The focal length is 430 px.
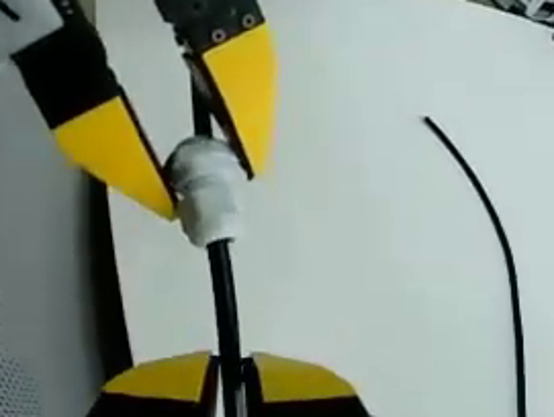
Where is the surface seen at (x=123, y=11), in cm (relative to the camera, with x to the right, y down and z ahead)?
(-16.1, -20.9, 40.4)

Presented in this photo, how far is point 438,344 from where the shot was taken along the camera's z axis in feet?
1.017

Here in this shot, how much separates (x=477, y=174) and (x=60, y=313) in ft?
1.366

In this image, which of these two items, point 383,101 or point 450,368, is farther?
point 383,101

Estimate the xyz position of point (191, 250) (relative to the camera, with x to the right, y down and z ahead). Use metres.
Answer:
(-0.058, 0.029, 0.290)

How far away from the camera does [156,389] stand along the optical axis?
87mm

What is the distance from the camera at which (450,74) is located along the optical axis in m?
0.537

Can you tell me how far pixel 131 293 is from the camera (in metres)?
0.260

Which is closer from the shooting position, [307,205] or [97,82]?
[97,82]

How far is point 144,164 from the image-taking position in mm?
114

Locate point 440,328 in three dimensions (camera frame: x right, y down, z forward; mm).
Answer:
(131, 97, 318)

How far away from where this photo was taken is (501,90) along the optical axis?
569 mm

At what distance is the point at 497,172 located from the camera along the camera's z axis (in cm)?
45.2

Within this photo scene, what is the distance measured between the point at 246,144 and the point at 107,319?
0.182 metres

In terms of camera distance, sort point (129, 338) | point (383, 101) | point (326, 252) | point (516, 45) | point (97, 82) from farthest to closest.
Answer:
point (516, 45) → point (383, 101) → point (326, 252) → point (129, 338) → point (97, 82)

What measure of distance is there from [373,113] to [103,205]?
0.282 m

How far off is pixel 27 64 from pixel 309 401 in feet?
0.341

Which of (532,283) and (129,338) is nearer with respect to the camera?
(129,338)

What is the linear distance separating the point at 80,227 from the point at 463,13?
29.39 inches

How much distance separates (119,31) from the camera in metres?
0.384

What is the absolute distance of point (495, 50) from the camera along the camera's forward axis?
0.653 metres

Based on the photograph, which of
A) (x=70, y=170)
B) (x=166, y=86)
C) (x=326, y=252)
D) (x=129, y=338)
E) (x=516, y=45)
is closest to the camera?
(x=129, y=338)

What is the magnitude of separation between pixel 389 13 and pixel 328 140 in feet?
1.056
